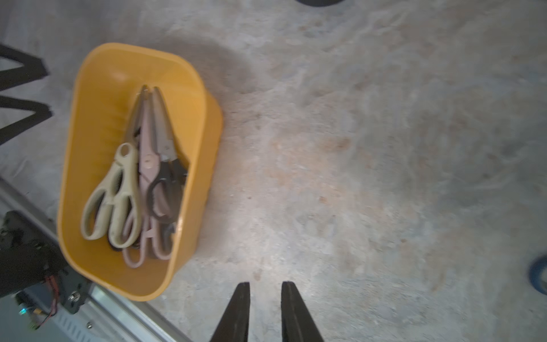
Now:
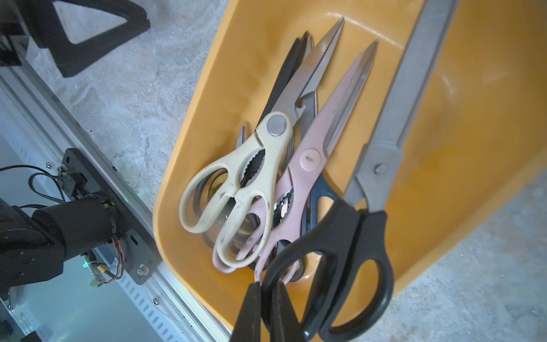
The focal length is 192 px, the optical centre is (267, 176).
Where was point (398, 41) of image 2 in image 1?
[192, 88]
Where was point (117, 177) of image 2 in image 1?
[50, 223]
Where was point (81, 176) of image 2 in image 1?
[19, 231]
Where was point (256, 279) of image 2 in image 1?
[141, 254]
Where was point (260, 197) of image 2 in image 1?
[133, 195]
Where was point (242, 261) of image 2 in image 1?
[124, 241]
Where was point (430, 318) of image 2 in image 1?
[264, 247]
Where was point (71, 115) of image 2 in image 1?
[11, 186]
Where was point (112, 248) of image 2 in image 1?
[47, 287]
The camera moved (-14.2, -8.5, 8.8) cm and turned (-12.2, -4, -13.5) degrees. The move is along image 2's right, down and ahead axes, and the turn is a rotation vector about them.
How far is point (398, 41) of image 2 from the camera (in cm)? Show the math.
Match in image 1: (192, 88)
Lens distortion: small, but non-square pixels can throw off triangulation
Depth ~ 13.8 cm
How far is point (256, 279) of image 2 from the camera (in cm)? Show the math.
Match in image 1: (141, 254)
Lens distortion: small, but non-square pixels can throw off triangulation
Depth ~ 17.3 cm
